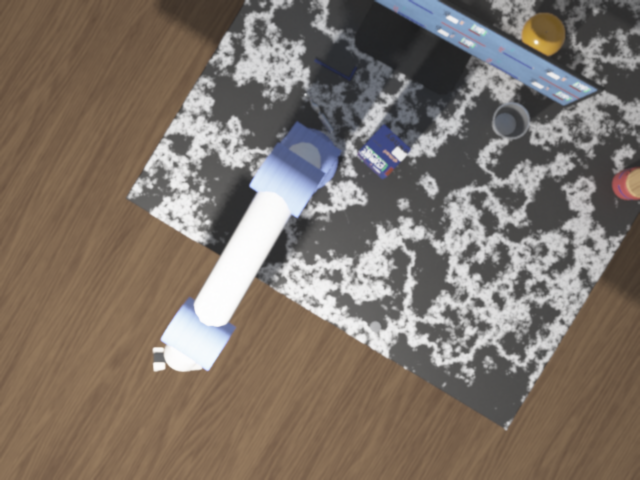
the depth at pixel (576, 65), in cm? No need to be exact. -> 313
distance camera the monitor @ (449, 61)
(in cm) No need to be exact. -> 312
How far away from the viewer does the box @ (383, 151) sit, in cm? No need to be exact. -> 292
